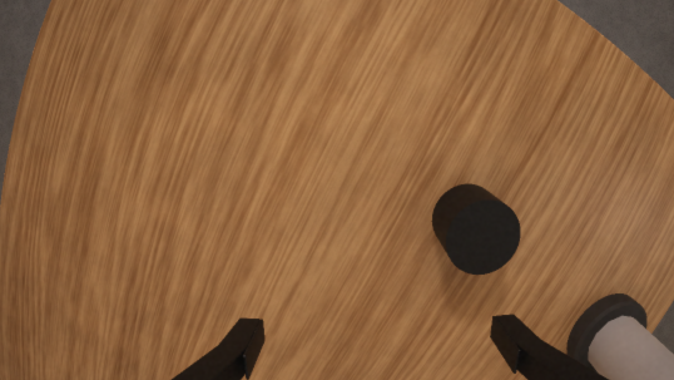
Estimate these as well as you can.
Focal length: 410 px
the cylinder at (475,228) depth estimate (centimetres): 25.3
farther from camera (the spot at pixel (476,341) vs the spot at pixel (99,63)): spot at pixel (476,341)
lens-to-spot at pixel (372,89) distance (centimetres): 27.8
